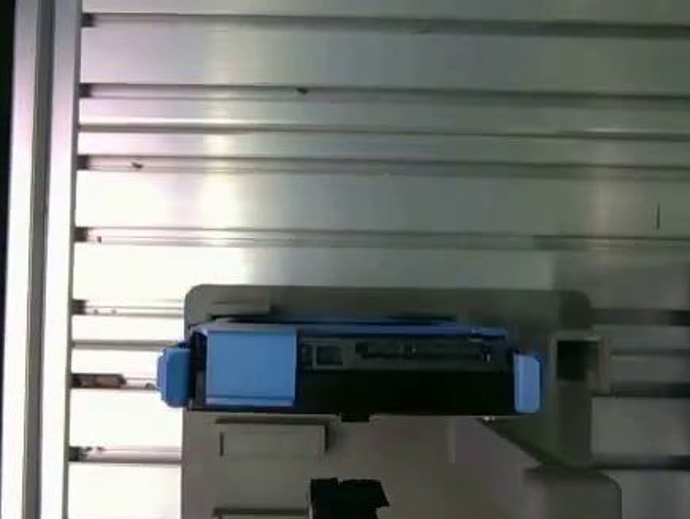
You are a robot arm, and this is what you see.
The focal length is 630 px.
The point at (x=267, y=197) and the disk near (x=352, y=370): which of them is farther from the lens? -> point at (x=267, y=197)
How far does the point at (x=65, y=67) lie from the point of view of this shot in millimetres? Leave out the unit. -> 340
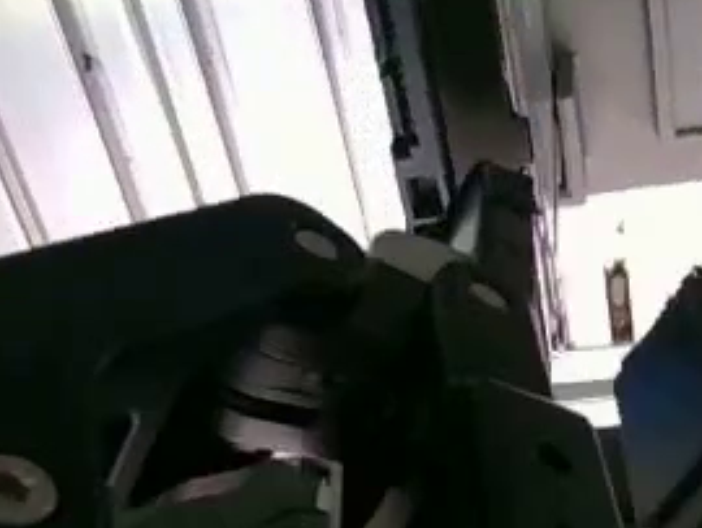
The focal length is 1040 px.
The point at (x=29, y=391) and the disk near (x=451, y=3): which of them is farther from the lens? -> disk near (x=451, y=3)
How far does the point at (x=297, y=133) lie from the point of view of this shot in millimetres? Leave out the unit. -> 352
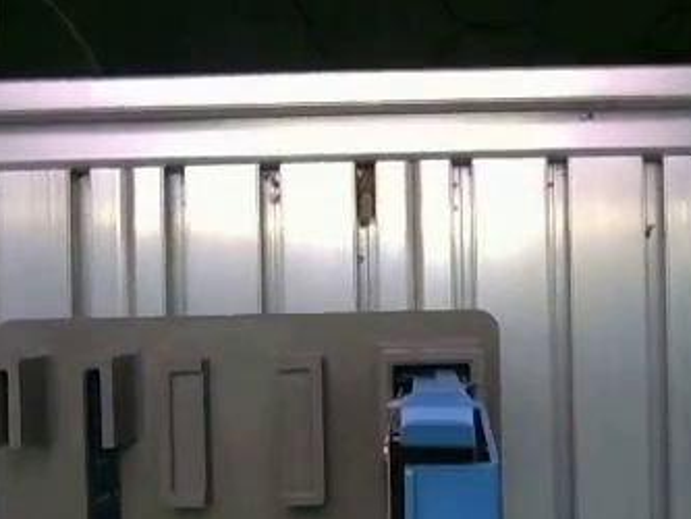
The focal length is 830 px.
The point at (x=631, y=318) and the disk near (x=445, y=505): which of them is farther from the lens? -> point at (x=631, y=318)
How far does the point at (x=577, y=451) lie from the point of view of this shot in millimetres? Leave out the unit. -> 332
